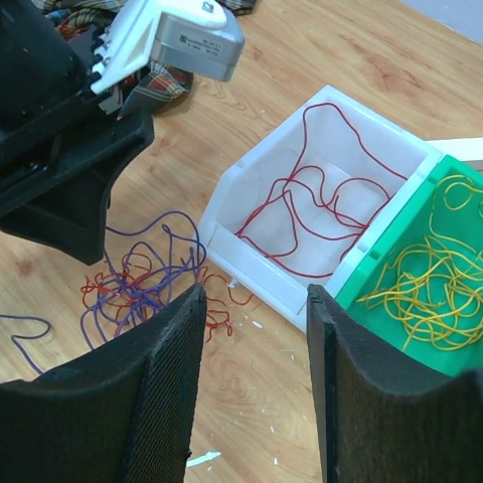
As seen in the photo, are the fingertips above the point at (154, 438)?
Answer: yes
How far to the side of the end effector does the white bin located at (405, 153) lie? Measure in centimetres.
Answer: 11.5 right
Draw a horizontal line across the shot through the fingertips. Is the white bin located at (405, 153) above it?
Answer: yes
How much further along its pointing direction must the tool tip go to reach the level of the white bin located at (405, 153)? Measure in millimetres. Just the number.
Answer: 209
